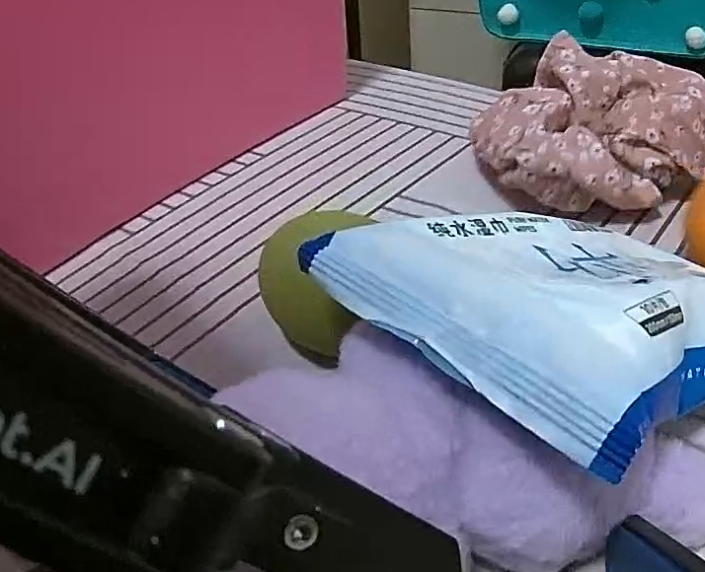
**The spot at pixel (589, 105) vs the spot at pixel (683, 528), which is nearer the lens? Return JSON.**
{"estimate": "spot at pixel (683, 528)"}

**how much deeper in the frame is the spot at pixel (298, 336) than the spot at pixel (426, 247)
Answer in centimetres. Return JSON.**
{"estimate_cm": 5.2}

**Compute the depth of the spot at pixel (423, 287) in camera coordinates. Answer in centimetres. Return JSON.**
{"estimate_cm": 14.1}

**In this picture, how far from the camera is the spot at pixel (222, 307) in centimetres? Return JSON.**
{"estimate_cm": 23.4}

